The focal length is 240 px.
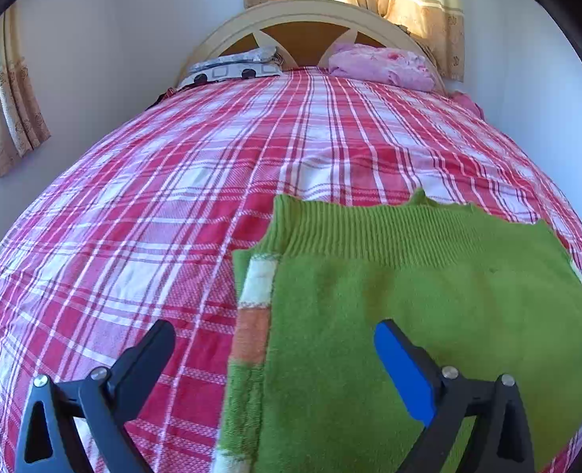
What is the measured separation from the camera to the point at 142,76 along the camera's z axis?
133.9 centimetres

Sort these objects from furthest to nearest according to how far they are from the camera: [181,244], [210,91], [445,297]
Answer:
1. [210,91]
2. [181,244]
3. [445,297]

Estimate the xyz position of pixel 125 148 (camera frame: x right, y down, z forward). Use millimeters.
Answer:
(-397, -224, 459)

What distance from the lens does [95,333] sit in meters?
0.143

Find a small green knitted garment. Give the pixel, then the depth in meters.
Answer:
[419, 298], 0.144 meters

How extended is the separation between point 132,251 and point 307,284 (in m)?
0.185

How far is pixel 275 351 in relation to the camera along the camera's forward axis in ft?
0.397

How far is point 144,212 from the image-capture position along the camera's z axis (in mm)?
256

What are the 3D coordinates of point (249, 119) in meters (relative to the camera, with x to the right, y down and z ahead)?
(-0.087, -0.258, 0.480)

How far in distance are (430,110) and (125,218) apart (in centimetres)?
83.9

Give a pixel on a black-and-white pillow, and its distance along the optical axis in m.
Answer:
[238,67], 1.080 m

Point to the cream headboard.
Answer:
(301, 10)

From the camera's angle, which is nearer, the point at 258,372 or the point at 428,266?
the point at 258,372

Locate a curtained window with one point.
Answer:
[5, 100]

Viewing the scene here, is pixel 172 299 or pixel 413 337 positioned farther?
pixel 172 299

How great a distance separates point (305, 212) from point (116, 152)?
524 millimetres

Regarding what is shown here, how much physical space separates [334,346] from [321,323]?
0.051 ft

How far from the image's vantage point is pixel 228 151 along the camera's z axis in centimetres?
35.1

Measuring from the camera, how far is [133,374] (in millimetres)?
58

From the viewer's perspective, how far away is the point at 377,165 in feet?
1.007

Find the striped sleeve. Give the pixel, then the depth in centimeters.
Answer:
[253,306], 14.3 centimeters

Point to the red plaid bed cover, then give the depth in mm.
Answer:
(143, 219), 246 mm

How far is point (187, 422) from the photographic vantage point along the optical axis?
0.346 feet
